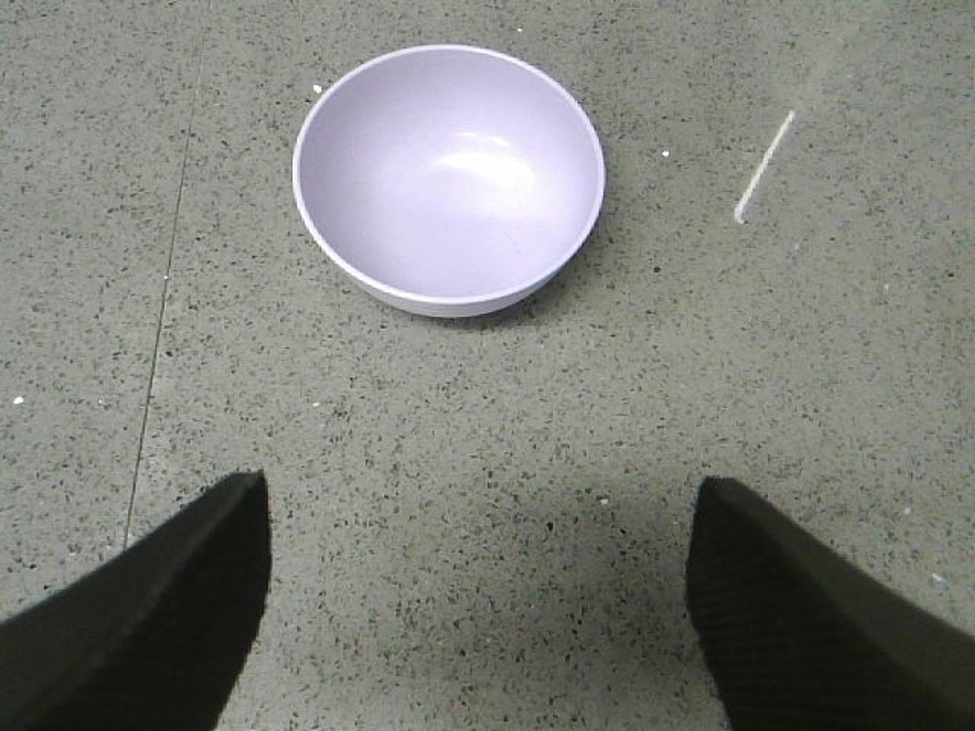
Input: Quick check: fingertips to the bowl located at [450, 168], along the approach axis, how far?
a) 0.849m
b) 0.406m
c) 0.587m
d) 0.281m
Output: d
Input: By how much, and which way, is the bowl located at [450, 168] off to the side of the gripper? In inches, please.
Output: Left 0.6in
